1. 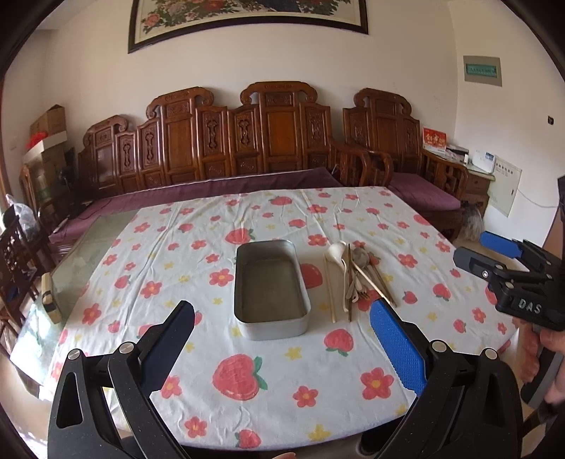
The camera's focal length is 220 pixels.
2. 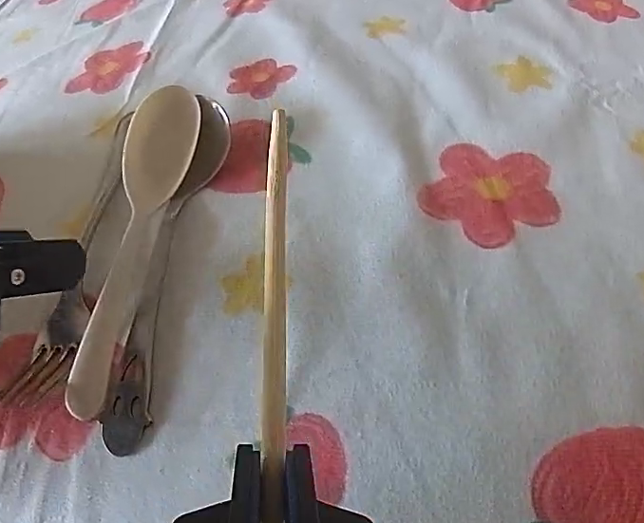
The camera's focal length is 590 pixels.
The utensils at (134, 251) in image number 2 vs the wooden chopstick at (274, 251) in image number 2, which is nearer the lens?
The wooden chopstick, by the look of it.
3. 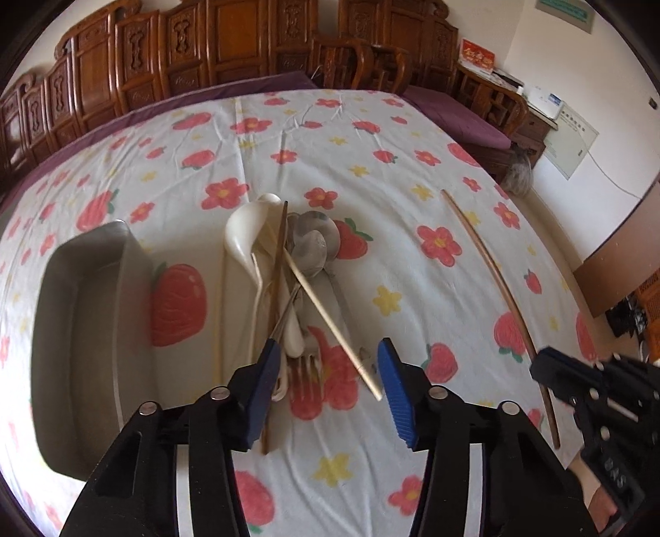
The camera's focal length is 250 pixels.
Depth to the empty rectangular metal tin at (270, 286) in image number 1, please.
Depth: 43.2 centimeters.
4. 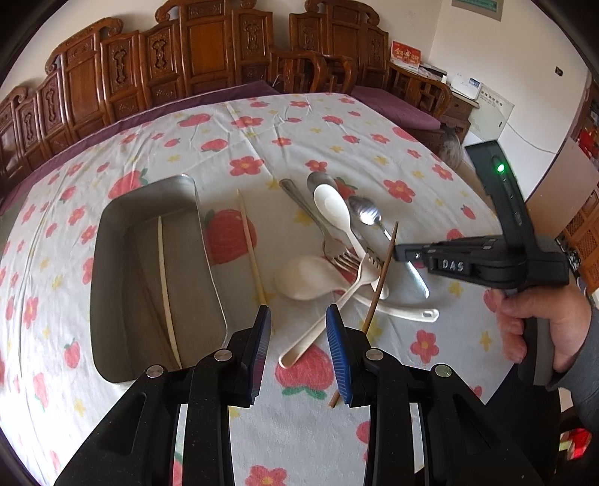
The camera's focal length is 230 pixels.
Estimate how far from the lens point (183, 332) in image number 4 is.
It's 18.4 centimeters away.
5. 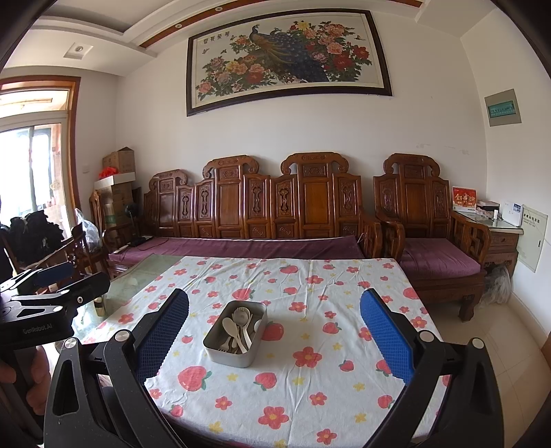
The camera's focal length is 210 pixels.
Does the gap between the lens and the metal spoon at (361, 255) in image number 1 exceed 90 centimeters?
Nope
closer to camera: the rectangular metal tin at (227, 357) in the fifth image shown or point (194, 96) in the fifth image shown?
Pretty sure it's the rectangular metal tin at (227, 357) in the fifth image shown.
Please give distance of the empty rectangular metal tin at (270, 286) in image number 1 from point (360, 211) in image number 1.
Approximately 42.8 centimeters.
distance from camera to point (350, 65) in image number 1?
Somewhere near 113.7 centimeters.
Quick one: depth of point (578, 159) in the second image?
Maybe 22.5 centimeters.
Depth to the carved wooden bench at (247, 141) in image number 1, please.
Approximately 131.9 centimeters.
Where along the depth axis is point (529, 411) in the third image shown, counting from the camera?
Around 16.5 centimeters.
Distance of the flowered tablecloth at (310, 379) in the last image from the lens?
It's roughly 37.9 centimeters from the lens.
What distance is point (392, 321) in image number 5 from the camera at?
Estimated at 8.1 centimeters.
